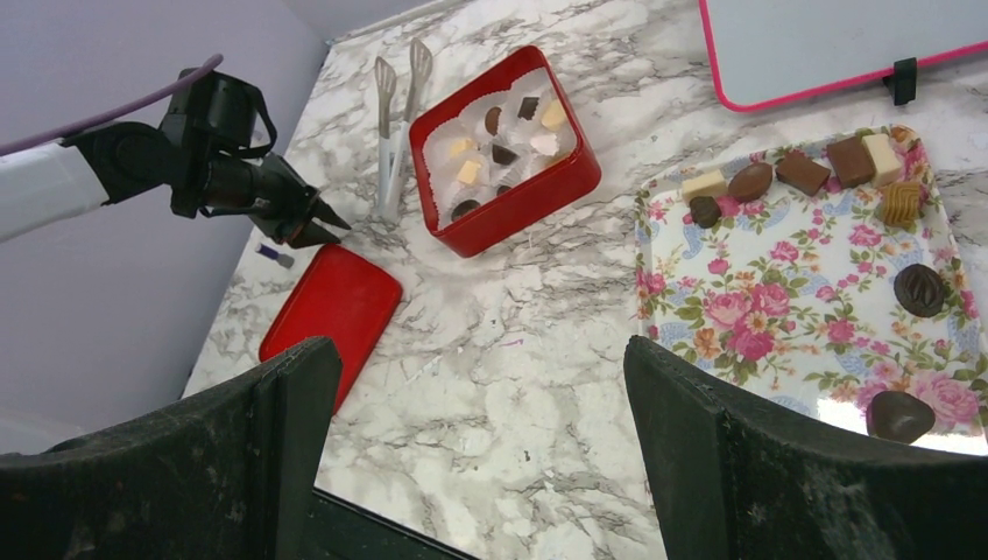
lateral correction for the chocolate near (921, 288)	right
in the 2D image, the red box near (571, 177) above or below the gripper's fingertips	above
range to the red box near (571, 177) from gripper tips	370 millimeters
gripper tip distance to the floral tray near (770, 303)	321 millimeters
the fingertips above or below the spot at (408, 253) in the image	below
